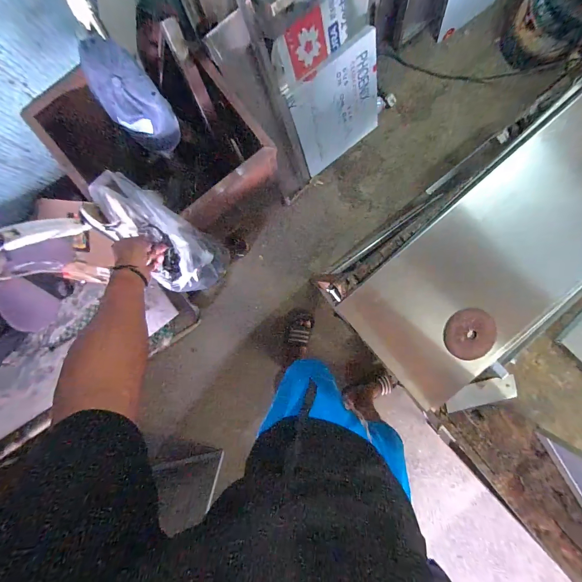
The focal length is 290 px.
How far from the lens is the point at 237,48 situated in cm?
74.1

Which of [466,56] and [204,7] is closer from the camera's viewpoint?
[204,7]

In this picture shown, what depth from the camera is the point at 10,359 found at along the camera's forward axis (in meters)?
1.090

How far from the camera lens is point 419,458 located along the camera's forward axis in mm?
1427

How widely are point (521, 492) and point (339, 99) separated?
125.1cm

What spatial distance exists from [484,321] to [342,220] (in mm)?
952

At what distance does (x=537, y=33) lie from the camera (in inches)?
46.12

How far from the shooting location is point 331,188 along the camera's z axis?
4.363 ft

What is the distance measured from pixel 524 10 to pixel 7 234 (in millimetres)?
1892

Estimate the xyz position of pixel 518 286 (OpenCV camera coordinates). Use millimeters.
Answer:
(903, -19, 1155)

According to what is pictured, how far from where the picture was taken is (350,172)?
52.38 inches

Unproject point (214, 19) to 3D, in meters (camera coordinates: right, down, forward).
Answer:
(-0.176, -0.620, 0.665)

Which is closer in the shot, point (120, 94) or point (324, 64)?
point (120, 94)

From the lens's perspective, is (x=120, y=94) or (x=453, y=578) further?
(x=453, y=578)

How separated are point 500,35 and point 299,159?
1.015 m

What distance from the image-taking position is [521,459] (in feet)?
1.853

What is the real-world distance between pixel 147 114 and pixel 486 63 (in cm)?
145.0

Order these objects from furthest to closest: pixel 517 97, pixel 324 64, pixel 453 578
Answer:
1. pixel 453 578
2. pixel 517 97
3. pixel 324 64

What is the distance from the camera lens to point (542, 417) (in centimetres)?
56.5

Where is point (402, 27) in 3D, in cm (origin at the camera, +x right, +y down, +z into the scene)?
(46.6, -109.7, 121.3)

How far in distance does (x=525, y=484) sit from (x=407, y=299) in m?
1.096

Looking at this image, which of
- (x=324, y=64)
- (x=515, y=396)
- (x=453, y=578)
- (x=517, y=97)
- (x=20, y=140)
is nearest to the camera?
(x=515, y=396)

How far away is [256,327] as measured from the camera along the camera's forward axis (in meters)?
1.430
